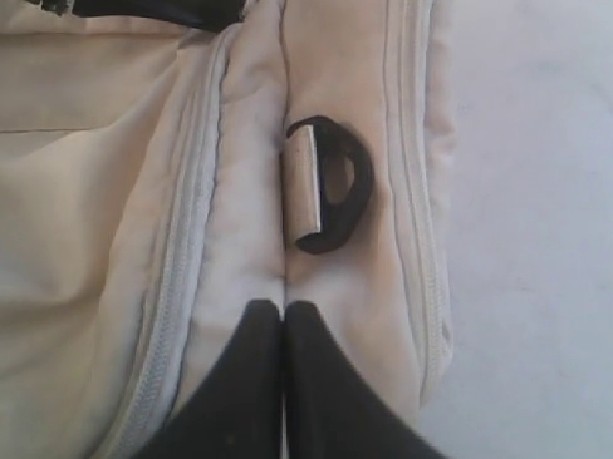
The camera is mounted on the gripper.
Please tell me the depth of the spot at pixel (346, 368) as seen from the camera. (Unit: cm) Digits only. 9.3
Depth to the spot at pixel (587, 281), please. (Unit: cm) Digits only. 33.9
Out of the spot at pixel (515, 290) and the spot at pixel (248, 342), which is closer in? spot at pixel (248, 342)
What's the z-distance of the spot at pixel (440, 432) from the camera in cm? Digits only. 31.8
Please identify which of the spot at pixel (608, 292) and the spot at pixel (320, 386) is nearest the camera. spot at pixel (320, 386)
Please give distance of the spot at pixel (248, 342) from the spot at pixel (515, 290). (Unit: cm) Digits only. 27.0
